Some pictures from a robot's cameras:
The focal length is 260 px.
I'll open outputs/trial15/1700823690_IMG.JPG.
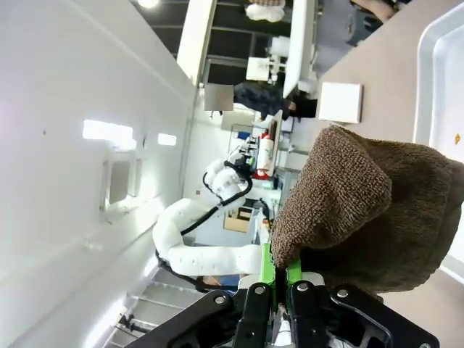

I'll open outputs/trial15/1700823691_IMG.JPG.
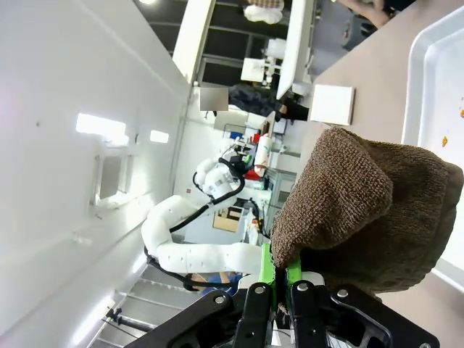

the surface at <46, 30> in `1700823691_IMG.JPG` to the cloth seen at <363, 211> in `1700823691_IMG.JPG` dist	213.7 centimeters
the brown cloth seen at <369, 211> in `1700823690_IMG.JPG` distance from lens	9.9 centimeters
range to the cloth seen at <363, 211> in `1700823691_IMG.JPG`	10.0 centimeters
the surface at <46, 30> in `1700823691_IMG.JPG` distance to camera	133.9 centimeters
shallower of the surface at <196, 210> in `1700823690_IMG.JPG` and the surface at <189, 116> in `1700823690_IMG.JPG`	the surface at <196, 210> in `1700823690_IMG.JPG`
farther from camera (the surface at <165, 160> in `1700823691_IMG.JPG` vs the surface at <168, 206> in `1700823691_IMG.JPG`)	the surface at <165, 160> in `1700823691_IMG.JPG`
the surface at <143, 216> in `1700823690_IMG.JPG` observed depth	405.1 centimeters
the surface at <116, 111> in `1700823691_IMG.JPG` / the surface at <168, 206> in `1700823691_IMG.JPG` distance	231.8 centimeters
